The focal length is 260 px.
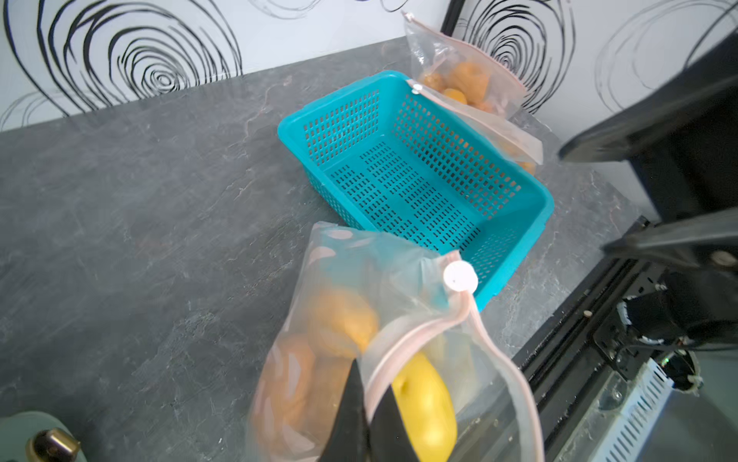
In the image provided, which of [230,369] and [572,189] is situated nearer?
[230,369]

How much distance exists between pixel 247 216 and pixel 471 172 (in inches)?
14.86

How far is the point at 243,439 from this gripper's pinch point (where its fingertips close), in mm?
282

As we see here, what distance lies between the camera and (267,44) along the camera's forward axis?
54.8 centimetres

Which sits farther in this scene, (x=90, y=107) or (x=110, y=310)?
(x=90, y=107)

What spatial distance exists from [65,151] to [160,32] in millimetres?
237

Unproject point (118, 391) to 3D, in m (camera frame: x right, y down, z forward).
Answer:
(-0.276, 0.165, 0.286)

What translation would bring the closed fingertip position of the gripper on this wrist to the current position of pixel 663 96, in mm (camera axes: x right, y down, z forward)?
(135, -109, 22)

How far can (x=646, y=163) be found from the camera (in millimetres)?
158

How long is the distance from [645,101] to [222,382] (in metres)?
0.416

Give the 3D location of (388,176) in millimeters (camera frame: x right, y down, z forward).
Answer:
(40, -99, 486)

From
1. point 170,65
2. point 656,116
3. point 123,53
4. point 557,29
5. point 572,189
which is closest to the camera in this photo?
point 656,116

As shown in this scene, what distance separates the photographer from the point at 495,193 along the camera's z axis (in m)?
0.431

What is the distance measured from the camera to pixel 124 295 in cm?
32.9

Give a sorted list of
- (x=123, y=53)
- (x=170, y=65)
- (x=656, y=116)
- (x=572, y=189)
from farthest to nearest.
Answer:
(x=572, y=189) > (x=170, y=65) > (x=123, y=53) > (x=656, y=116)

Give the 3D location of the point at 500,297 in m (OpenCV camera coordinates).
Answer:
(0.213, 0.095, 0.410)

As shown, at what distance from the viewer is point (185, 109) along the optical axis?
48.4 centimetres

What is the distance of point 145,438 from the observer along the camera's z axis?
272mm

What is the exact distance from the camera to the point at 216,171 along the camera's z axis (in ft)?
1.426

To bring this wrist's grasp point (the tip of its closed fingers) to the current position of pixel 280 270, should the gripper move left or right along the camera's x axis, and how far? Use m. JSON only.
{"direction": "left", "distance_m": 0.126}

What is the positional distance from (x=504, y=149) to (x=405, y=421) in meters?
0.395

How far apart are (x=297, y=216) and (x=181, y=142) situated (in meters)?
0.246

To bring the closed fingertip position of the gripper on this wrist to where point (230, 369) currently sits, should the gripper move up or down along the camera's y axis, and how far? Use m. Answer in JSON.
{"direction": "down", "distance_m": 0.103}

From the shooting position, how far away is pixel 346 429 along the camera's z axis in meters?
0.065

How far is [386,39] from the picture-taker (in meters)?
0.708

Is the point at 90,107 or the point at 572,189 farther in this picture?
the point at 572,189

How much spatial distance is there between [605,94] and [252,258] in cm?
79.5
